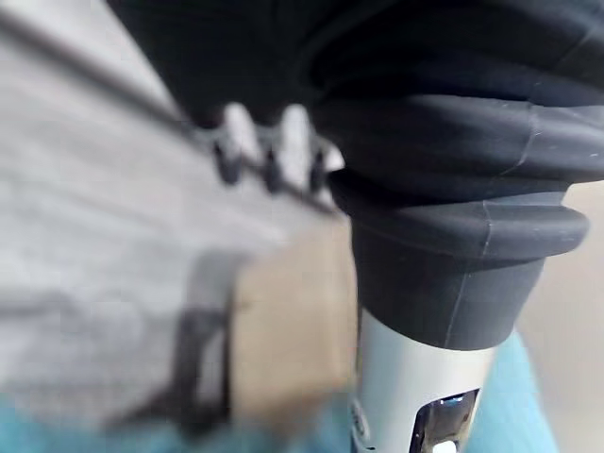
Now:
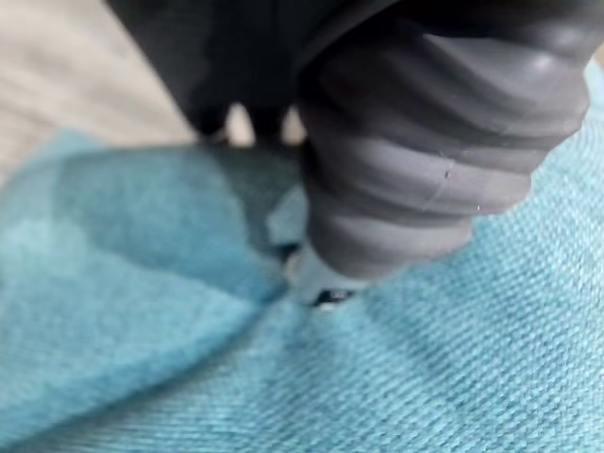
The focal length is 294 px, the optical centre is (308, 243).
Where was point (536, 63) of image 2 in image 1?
out of view
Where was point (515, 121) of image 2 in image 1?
out of view
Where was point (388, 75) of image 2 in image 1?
out of view
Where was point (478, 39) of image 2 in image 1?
out of view
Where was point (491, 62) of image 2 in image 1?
out of view
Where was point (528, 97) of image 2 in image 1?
out of view
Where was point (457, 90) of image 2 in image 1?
out of view
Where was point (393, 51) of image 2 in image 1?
out of view
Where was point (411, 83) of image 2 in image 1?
out of view
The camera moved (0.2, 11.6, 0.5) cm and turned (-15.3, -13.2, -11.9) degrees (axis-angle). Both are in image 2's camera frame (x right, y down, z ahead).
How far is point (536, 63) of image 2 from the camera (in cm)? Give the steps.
Same point in image 1: out of view, so can't triangulate
Depth ≈ 5.2 cm
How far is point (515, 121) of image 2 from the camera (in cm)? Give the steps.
Same point in image 1: out of view, so can't triangulate
Depth ≈ 5.6 cm
